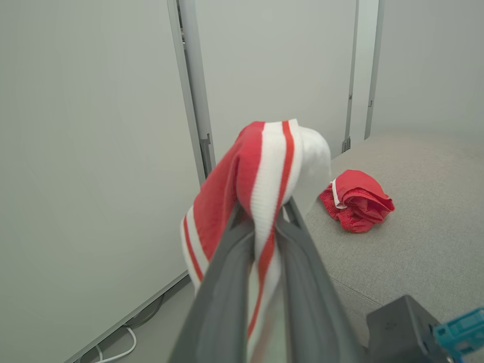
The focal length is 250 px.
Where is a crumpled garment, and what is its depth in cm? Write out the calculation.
Position in the image: (357, 201)
Opposite edges: (337, 221), (377, 181)
Span in pixels = √((377 − 337)² + (221 − 181)²) = 57 px
Actual span ≈ 11.9 cm
Depth = focal length × actual span / span in pixels = 250 × 11.9 / 57 = 52.2 cm
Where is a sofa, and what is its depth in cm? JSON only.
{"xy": [443, 212], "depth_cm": 54.4}
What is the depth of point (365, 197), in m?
0.47
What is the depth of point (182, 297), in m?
0.81
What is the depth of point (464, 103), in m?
1.14
